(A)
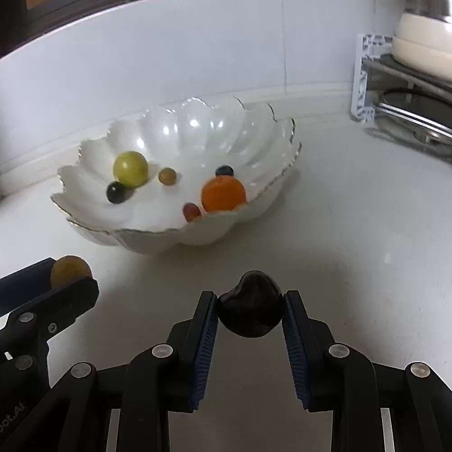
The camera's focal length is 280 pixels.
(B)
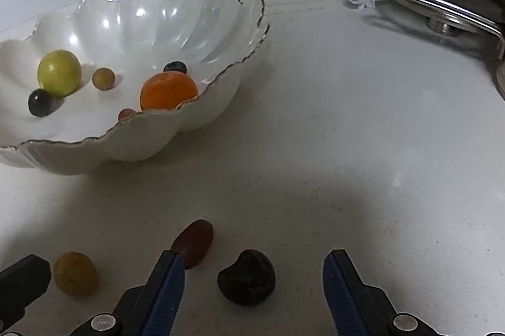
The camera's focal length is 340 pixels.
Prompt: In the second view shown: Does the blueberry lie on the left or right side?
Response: Left.

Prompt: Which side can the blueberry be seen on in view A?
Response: Left.

